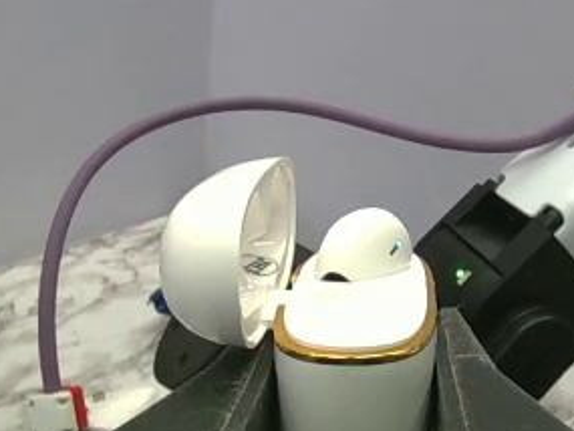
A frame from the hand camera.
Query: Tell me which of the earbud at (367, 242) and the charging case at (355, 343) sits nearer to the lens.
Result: The charging case is closest.
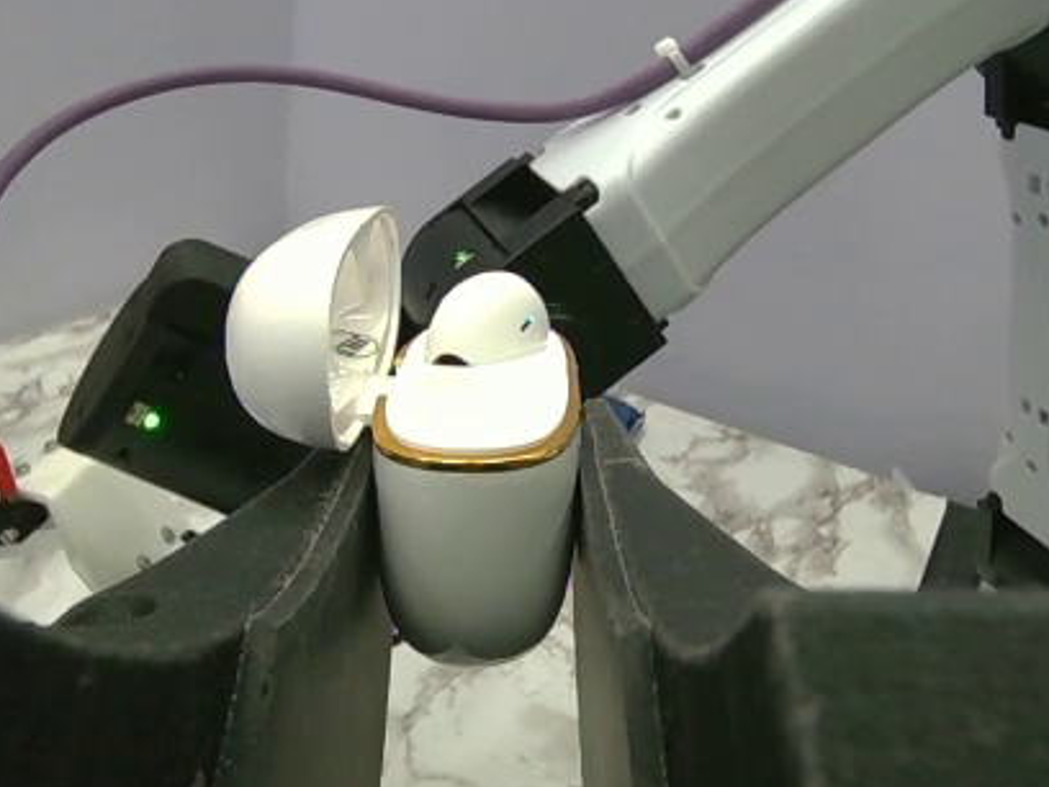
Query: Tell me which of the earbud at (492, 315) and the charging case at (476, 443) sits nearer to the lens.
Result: The charging case is closest.
